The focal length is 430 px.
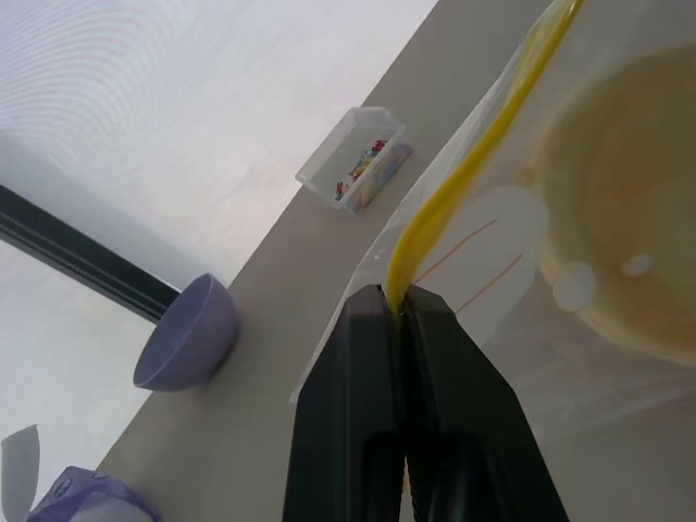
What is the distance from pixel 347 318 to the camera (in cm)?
7.6

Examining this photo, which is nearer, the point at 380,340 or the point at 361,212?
the point at 380,340

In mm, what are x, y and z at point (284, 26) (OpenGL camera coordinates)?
(-109, 419, -769)

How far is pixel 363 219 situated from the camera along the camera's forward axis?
1.457 ft

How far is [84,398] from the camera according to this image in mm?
850

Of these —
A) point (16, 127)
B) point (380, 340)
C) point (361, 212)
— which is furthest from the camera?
point (16, 127)

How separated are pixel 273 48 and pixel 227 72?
9.3 centimetres

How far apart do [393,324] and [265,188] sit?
825 mm

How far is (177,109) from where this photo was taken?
749 millimetres

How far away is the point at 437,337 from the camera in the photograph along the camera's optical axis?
0.072 metres

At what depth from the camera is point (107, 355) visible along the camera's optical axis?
836mm

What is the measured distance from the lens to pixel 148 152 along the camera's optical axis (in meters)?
0.762

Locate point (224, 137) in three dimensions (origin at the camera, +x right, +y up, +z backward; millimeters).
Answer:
(-223, 228, -798)

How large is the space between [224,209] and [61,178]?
27.3cm

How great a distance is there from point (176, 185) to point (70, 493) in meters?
0.544

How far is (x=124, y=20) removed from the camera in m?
0.666

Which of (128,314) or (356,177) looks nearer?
(356,177)

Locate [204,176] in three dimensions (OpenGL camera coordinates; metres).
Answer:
(-0.263, 0.159, -0.812)

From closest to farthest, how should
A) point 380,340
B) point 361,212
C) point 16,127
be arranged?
point 380,340 < point 361,212 < point 16,127

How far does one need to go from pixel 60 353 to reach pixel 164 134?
453 mm

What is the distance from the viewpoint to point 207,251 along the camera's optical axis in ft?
2.851

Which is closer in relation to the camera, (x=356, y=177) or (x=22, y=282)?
(x=356, y=177)

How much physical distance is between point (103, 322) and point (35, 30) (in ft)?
1.594
